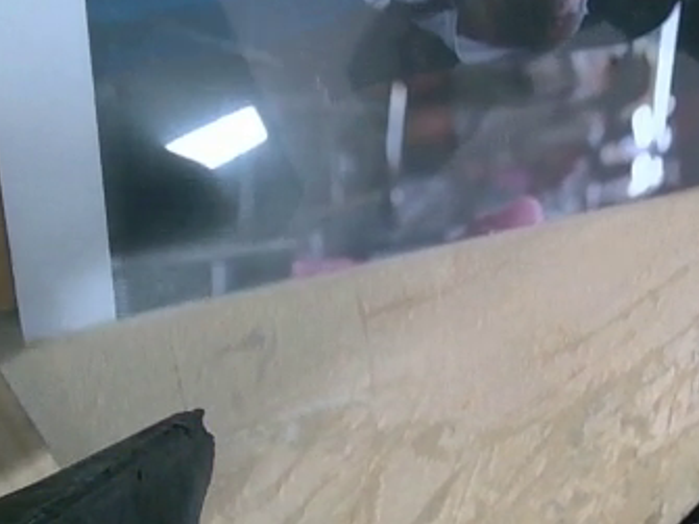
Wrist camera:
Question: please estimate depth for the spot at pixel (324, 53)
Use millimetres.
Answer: approx. 185 mm

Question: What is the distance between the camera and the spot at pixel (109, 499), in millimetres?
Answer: approx. 116 mm

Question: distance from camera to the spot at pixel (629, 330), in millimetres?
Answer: approx. 283 mm

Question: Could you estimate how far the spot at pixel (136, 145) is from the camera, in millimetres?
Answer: approx. 170 mm

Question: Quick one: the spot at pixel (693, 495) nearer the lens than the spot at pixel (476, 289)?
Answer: no

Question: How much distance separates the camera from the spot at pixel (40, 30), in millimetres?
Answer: approx. 158 mm

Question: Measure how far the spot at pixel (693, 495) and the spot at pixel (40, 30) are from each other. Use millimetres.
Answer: approx. 300 mm

